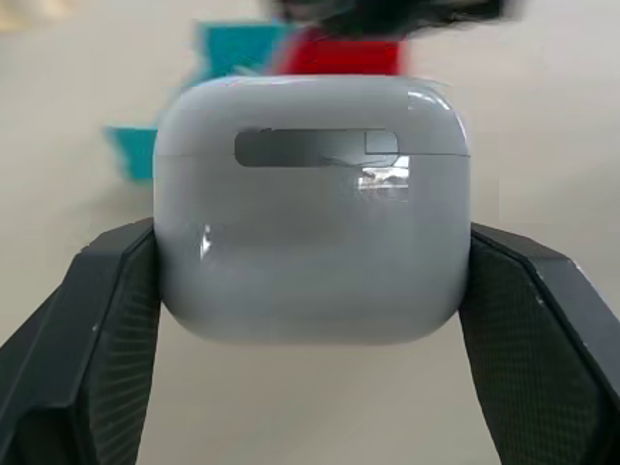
- Is point (588, 337) nearer the camera than point (194, 140) is? Answer yes or no.
- yes
- how far away is point (215, 110) from the camera in this shot
Use cm. Answer in a sentence.
- Measured from the camera, point (215, 110) is 8.8 cm away.
- Can you tell how far point (431, 279) is from the camera? Use cm. Answer in a sentence.
- The distance from the camera to point (431, 279) is 8.9 cm.
- Give the 3D distance separating point (215, 110) and point (201, 292). Use cm. Answer in a sentence.
- Point (201, 292) lies at a distance from point (215, 110) of about 2.9 cm.
- Taking depth into account, what's the distance between point (194, 140) and point (360, 275)? Use cm. Answer in a sentence.
- Taking depth into account, point (194, 140) and point (360, 275) are 3.4 cm apart.
- Depth of point (360, 275) from the viewer? Use cm. Answer in a sentence.
- Measured from the camera, point (360, 275) is 8.9 cm away.
